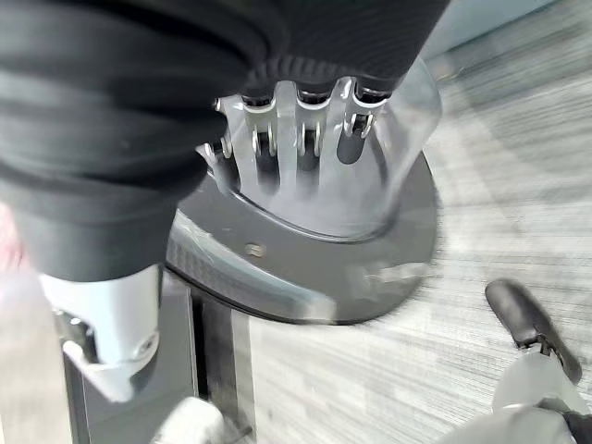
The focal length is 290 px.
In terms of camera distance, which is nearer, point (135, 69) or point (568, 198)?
point (135, 69)

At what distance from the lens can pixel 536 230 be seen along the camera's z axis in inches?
20.52

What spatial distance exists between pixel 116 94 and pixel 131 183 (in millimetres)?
13

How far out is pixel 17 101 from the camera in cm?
3.5

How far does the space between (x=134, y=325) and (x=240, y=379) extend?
1.23 meters

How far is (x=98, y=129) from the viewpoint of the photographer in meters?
0.04

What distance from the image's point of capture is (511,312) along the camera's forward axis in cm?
49.9

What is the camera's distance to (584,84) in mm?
473

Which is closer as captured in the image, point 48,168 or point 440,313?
point 48,168

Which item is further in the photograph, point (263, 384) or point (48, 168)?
point (263, 384)

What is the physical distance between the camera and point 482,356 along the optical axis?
58.1 centimetres

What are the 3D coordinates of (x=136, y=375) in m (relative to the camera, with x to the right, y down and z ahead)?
(-0.036, 0.034, 0.072)

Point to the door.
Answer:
(305, 249)

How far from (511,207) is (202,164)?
656 mm

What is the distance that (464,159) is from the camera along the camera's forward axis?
1.915 ft

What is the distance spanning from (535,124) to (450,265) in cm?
29.2

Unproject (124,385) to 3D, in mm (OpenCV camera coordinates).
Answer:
(-39, 37, 72)

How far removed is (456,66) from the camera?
22.71 inches
